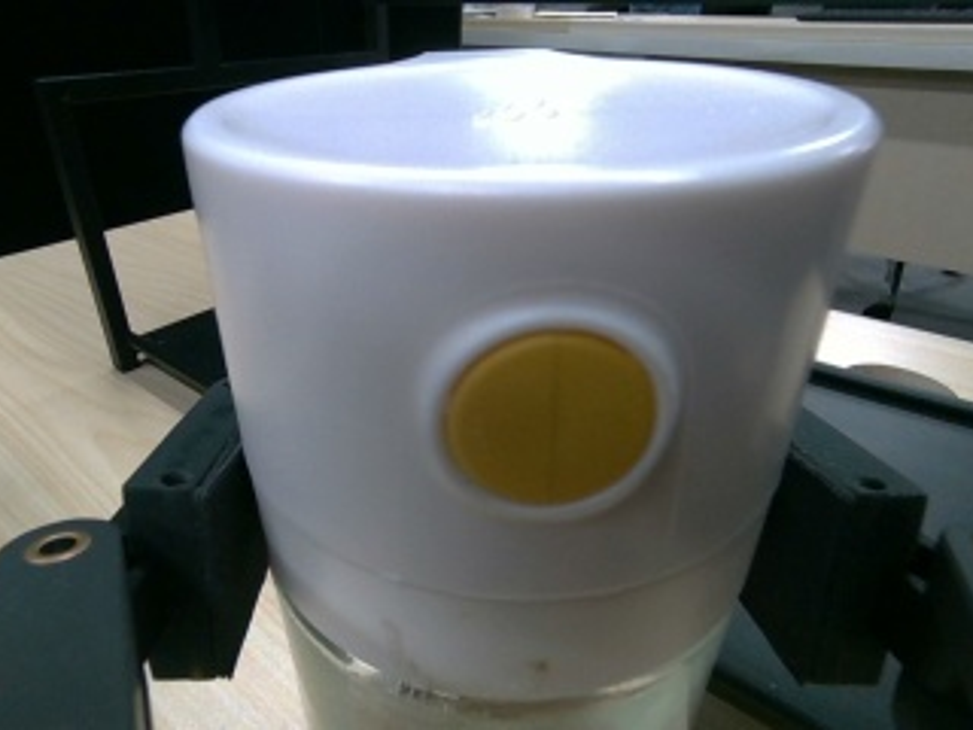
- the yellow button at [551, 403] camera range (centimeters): 5
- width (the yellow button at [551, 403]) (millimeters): 17
